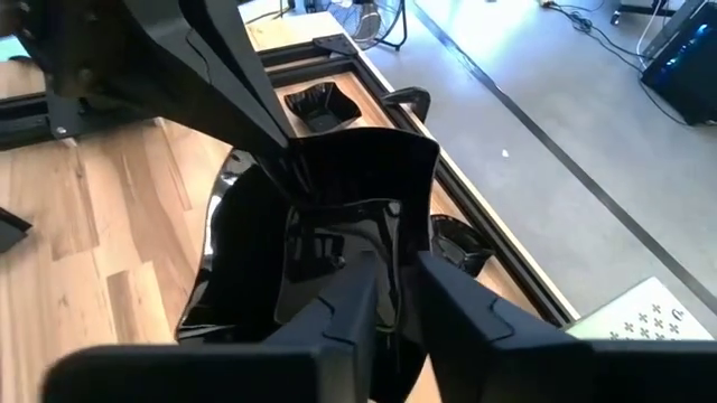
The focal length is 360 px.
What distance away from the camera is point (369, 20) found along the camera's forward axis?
192.1 cm

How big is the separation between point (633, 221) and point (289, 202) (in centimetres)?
199.3

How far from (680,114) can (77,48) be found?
2.979 metres

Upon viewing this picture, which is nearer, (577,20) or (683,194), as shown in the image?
(683,194)

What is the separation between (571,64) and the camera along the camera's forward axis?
2387mm

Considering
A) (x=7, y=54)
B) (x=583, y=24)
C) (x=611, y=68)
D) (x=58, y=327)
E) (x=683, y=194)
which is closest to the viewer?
(x=58, y=327)

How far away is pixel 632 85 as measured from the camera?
2340 millimetres

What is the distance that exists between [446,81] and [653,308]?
79.36 inches

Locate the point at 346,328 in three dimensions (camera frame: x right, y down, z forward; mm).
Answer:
(-3, 21, 61)

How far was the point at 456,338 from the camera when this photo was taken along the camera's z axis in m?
0.070

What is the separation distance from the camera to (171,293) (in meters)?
0.373

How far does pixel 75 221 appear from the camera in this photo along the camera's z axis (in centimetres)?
40.4

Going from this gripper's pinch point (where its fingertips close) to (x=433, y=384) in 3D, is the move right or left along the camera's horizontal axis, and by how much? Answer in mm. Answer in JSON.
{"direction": "right", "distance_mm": 55}

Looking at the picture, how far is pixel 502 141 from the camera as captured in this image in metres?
1.865

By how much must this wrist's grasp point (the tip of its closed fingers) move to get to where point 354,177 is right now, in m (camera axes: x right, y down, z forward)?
(-0.015, -0.028, 0.028)

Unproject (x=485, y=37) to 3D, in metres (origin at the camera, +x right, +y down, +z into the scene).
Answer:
(0.809, -1.116, 2.446)

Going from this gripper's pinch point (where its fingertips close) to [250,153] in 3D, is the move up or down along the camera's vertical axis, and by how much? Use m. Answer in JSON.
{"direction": "up", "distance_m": 0.038}

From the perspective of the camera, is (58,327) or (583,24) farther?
(583,24)

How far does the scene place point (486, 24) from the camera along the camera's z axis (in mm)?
2546

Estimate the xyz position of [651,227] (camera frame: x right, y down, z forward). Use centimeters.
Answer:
(132.5, 12.0, 166.9)

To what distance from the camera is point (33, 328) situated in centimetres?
33.8

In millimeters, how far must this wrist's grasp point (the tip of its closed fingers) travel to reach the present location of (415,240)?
17

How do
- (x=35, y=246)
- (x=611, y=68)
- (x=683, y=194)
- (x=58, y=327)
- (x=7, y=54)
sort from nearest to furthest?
(x=58, y=327) → (x=35, y=246) → (x=7, y=54) → (x=683, y=194) → (x=611, y=68)

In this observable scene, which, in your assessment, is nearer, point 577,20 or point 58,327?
point 58,327

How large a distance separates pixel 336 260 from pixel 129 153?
44.6cm

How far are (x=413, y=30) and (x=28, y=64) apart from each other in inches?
87.58

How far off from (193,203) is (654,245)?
6.286 feet
